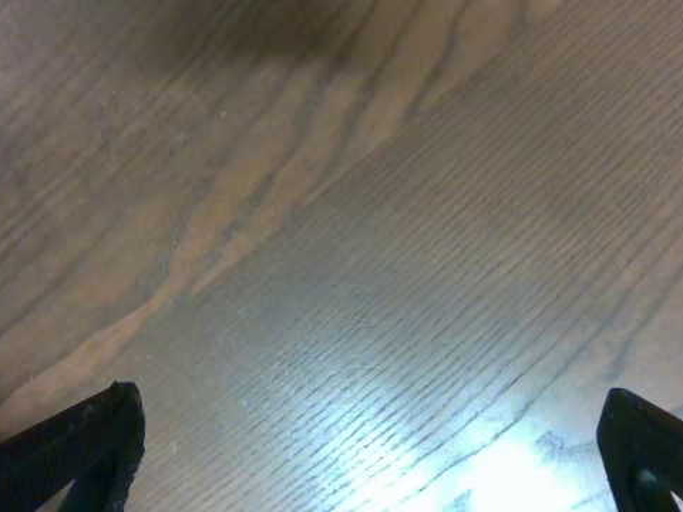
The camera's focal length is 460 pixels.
1. Work out whether point (14, 470) or point (49, 377) is the more distant one.
point (49, 377)
2. Is the distance from the camera to point (615, 447) greater than the distance to point (13, 360)? (Y/N)
N
3. Where along the depth axis is point (43, 288), counting from the camera?
25.0 centimeters
4. What's the camera's distance to point (433, 32)?
22.5 centimeters
5. need distance point (14, 470) to point (433, 32)
23.1 centimeters
